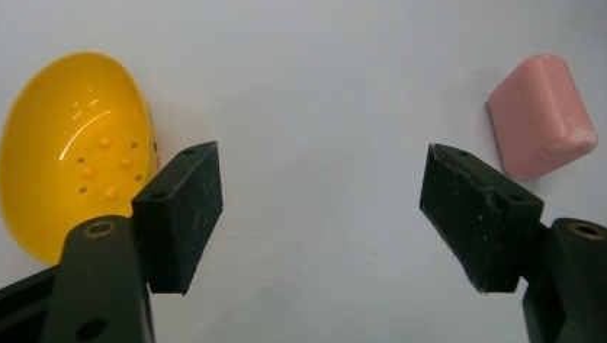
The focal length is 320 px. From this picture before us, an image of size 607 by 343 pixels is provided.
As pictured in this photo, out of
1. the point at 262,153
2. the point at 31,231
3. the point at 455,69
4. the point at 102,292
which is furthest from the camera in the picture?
the point at 455,69

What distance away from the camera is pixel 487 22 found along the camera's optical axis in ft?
1.01

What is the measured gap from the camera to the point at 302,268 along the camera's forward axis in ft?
0.65

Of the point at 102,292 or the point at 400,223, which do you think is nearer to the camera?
the point at 102,292

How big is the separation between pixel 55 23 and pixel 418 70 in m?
0.32

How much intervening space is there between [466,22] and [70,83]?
0.33m

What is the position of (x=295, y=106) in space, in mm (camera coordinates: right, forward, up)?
(-6, 249, 51)

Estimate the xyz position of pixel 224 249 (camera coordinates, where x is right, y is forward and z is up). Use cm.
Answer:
(-5.0, 19.9, -4.9)

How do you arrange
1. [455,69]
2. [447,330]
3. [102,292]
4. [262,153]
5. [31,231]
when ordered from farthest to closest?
[455,69], [262,153], [447,330], [31,231], [102,292]

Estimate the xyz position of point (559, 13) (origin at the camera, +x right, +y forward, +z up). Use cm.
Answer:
(26.2, 32.2, 16.1)

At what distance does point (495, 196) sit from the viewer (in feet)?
0.25

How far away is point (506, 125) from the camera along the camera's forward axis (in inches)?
9.28

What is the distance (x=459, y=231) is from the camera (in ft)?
0.29

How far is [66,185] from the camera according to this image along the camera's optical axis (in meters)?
0.18

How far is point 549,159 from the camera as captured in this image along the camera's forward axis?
20.5 cm

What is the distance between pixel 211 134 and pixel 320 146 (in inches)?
3.20

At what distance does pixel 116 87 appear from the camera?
0.20 meters

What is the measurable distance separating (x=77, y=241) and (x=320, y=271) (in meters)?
0.15

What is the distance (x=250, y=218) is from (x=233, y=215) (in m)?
0.01

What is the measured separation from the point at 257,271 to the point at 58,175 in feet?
0.43

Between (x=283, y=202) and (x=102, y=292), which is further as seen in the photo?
(x=283, y=202)

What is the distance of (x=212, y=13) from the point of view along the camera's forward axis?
0.29 m

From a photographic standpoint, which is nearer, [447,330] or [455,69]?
[447,330]
